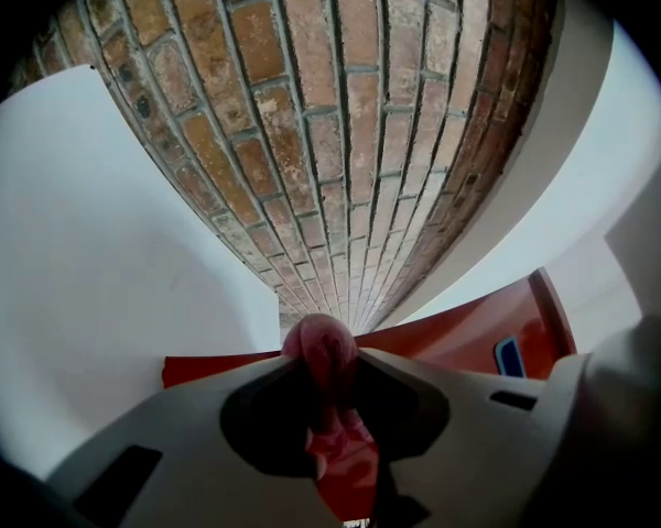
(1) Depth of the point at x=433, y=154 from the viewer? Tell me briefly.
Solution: 25.8 centimeters.
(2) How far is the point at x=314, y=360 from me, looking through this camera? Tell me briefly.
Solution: About 7.9 centimeters.
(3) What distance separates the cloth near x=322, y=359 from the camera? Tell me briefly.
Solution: I'd estimate 7.9 centimeters.
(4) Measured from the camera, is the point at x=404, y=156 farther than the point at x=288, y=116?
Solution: yes
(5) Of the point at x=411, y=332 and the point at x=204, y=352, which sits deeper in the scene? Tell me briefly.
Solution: Farther: the point at x=204, y=352
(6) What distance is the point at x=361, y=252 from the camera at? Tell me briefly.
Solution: Depth: 51.3 centimeters.
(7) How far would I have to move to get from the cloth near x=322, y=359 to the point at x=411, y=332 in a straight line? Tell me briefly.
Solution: About 9.9 centimeters, straight-line.
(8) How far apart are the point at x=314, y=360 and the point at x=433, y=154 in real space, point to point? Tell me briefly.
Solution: Best guess: 37.9 centimeters.
